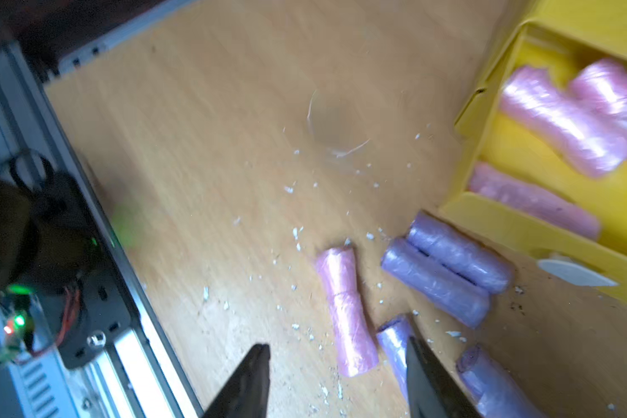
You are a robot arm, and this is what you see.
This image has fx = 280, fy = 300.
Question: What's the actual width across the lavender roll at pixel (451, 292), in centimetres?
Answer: ~3.2 centimetres

